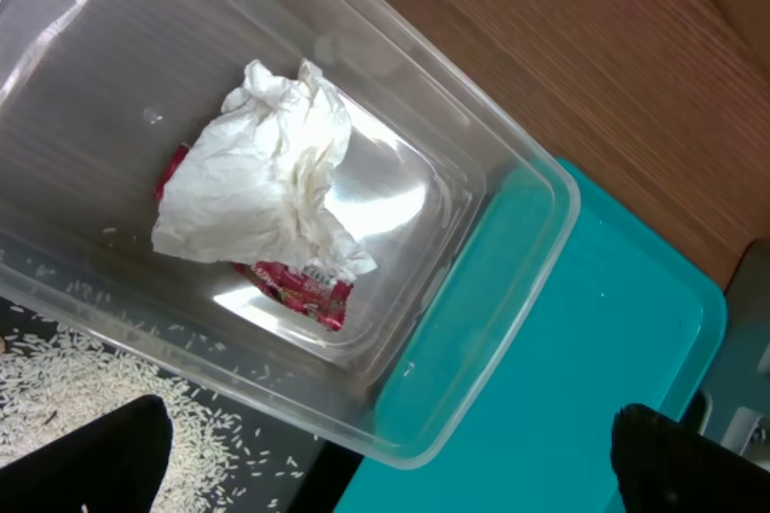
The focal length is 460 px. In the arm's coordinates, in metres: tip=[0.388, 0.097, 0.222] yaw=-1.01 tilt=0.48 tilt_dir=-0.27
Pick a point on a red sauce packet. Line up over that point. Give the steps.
Red sauce packet: at (314, 294)
Spot straight below the gripper: (279, 274)
Gap right in the image ≈ 0.021 m
Gap up in the image ≈ -0.014 m
Image right, in the arm's axes = (cos(yaw), sin(yaw)) = (cos(-1.01), sin(-1.01)) = (0.532, -0.847)
Image up, in the arm's axes = (-sin(yaw), cos(yaw)) = (0.847, 0.532)
Move = gap right * image right + gap up * image up = 0.021 * (0.532, -0.847) + (-0.014) * (0.847, 0.532) = (-0.001, -0.025) m
New position = tip + move = (0.388, 0.097) + (-0.001, -0.025) = (0.387, 0.072) m
Length of the move = sqrt((-0.001)^2 + (-0.025)^2) = 0.025 m
Already lined up (within 0.02 m)? 0.025 >= 0.02, so no
